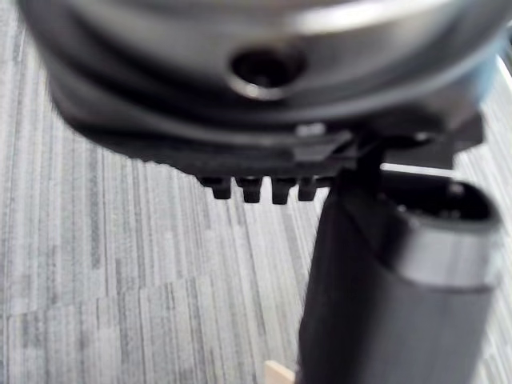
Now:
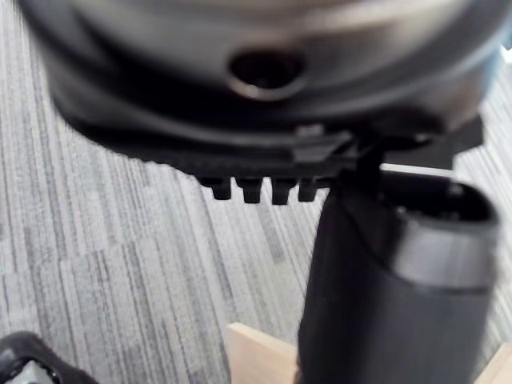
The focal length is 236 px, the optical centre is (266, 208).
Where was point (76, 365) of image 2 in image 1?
[144, 379]
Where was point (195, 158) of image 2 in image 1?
on the gripper
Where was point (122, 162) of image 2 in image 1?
[191, 208]
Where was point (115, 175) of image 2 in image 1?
[185, 218]
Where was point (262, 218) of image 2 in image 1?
[295, 264]
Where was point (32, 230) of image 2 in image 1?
[121, 261]
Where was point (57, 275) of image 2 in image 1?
[136, 301]
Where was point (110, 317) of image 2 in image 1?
[173, 341]
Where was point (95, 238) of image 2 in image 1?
[167, 271]
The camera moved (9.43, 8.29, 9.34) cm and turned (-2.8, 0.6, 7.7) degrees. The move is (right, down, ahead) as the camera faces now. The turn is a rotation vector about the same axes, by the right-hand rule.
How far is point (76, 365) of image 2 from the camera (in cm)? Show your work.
Match in image 1: (144, 379)
Lens distortion: small
With the camera's turn undone = (144, 379) rotated by (2.8, -0.6, -7.7) degrees = (168, 377)
Shift in x = 168 - 76 = 92 px
Pixels from centre = 168 - 266 = -98 px
Depth = (focal length * move right - pixels from centre * move ahead) / shift = (236 * 9.43 - (-98) * 9.34) / 92 = (2225.48 - (-915.32)) / 92 = 3140.8 / 92 = 34.1 cm
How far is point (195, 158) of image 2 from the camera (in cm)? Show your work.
Match in image 1: it moves with the camera, so can't triangulate
Estimated depth ≈ 6.1 cm
